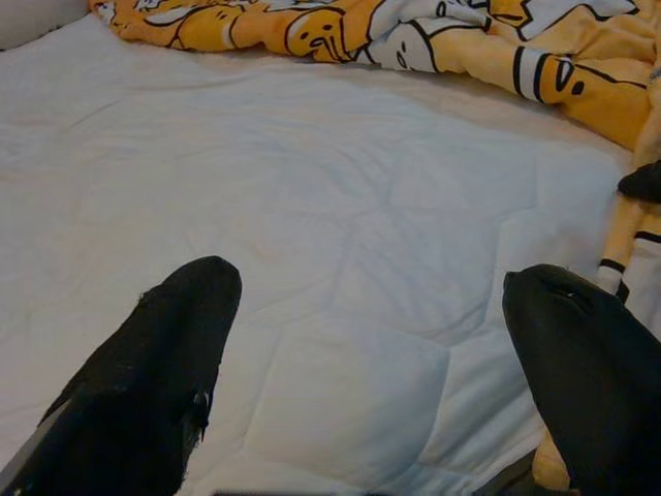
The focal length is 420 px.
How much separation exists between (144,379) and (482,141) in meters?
0.40

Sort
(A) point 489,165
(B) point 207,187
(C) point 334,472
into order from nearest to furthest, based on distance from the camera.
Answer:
(C) point 334,472 → (A) point 489,165 → (B) point 207,187

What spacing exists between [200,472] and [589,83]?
16.97 inches

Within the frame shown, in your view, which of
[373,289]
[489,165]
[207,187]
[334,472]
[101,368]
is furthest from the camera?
[207,187]

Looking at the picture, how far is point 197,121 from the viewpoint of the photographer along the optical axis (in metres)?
0.54

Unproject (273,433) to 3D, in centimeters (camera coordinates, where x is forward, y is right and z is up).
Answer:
(27.3, -4.0, -12.0)

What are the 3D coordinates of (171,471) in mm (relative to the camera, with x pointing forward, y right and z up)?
(68, -26, -36)

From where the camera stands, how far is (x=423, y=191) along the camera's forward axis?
0.38 meters

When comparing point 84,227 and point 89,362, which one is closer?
point 89,362

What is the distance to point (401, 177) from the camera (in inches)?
15.52

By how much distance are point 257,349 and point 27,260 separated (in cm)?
28.0

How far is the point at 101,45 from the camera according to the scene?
814 millimetres

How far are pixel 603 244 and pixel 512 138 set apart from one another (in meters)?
0.13

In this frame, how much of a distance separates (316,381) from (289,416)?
0.03 metres

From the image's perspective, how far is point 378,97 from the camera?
48.9 centimetres

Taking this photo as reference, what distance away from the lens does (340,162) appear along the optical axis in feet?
1.39

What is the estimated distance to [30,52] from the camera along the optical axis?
2.840 feet

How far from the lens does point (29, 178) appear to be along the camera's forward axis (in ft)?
1.72

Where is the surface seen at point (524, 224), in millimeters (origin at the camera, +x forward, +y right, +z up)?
(339, 153, 20)

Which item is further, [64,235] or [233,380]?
[64,235]

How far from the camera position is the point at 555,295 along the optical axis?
0.269ft

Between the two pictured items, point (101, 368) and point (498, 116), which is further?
point (498, 116)

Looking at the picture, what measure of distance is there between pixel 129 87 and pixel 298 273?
0.51 metres
